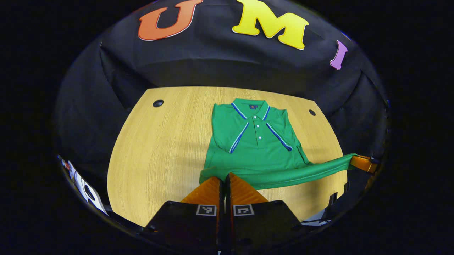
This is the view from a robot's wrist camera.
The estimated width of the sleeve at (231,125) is 12.4 centimetres.
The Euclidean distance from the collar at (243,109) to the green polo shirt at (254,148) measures 19.7 centimetres.
